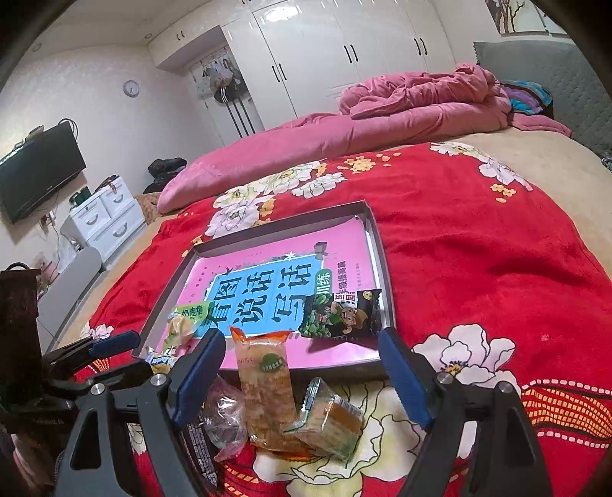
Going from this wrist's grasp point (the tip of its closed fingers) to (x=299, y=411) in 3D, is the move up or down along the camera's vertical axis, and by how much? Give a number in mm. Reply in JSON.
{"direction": "down", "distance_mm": 60}

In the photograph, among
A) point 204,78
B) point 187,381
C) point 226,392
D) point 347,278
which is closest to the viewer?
point 187,381

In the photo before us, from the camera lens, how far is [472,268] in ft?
0.646

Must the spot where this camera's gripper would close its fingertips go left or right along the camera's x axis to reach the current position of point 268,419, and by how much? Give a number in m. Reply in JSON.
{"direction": "left", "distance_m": 0.025}

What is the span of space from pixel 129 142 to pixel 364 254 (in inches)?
99.30

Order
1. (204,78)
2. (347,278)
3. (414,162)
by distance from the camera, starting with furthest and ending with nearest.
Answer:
(204,78), (414,162), (347,278)

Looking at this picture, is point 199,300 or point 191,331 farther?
point 199,300

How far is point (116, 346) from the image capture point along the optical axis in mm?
165

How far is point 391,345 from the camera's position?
0.098 m

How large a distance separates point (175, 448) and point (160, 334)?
11.56 inches

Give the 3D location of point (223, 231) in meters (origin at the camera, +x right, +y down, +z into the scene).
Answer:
(-0.161, -0.073, 0.451)

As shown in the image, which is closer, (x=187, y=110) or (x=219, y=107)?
(x=187, y=110)

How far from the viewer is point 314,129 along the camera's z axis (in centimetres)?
64.2

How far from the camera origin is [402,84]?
62.4 centimetres

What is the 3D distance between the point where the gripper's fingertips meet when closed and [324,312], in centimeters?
6.7

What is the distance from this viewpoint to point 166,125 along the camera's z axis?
6.757 feet

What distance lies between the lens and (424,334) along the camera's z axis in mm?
167

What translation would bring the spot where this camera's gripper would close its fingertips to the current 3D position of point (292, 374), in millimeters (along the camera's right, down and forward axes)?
(-9, 42, 32)

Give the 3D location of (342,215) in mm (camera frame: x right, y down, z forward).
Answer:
(54, -72, 319)

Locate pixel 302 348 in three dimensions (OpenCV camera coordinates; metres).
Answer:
(-0.001, 0.073, 0.205)

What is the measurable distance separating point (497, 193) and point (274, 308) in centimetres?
35.4

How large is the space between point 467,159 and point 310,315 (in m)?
0.417

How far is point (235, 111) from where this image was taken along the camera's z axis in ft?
8.751

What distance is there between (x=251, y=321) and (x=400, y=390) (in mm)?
193

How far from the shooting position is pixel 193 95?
243.6 cm

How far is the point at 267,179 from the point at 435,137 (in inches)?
20.97

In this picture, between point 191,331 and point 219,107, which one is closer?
point 191,331
